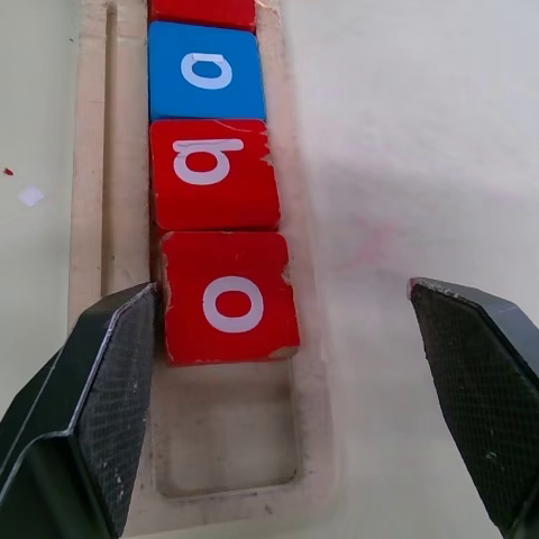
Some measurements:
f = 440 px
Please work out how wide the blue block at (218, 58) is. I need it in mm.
32
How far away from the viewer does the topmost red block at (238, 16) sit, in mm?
134
